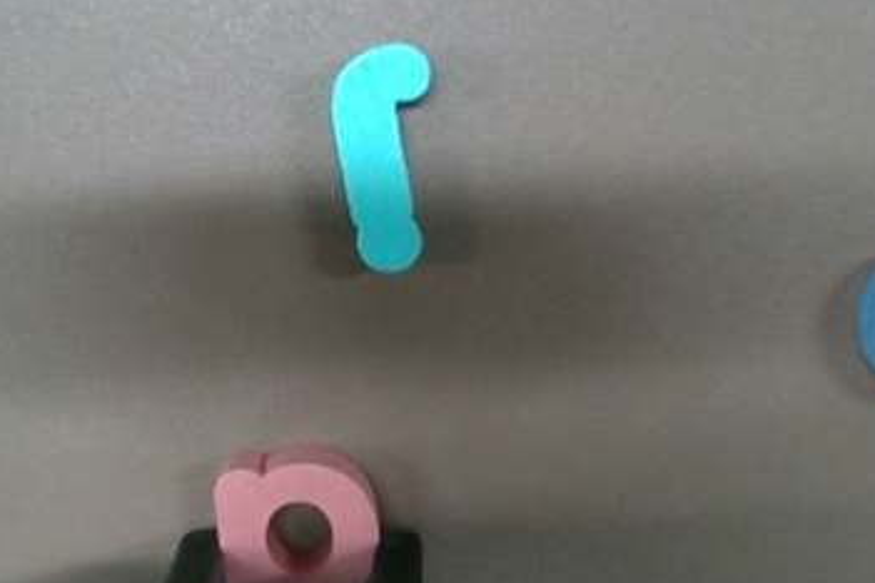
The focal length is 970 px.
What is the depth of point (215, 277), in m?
0.153
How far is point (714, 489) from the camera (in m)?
0.160
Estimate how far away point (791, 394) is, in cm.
15.8
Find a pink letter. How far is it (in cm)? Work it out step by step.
Location: (275, 581)
Edges: (224, 556), (378, 541)
Apparent size = sqrt((378 - 224)^2 + (556 - 541)^2) = 155 px
Actual size ≈ 2.4 cm
Distance from the camera = focal length * actual size / apparent size = 970 * 2.4 / 155 = 15.0 cm
